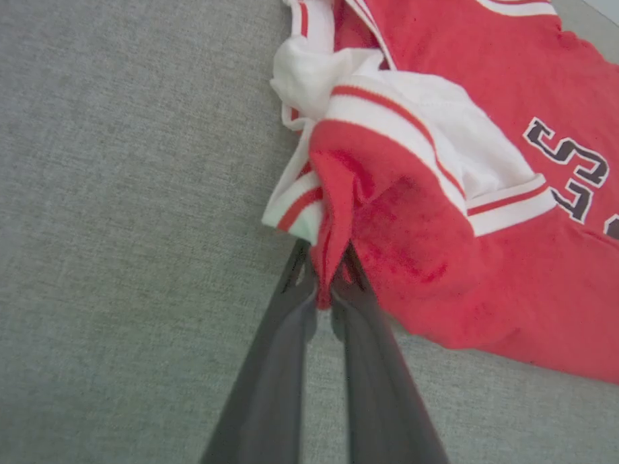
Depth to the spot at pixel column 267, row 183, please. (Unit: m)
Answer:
0.141
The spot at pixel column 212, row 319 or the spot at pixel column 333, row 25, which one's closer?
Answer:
spot at pixel column 212, row 319
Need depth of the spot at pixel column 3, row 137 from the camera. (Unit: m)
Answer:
0.116
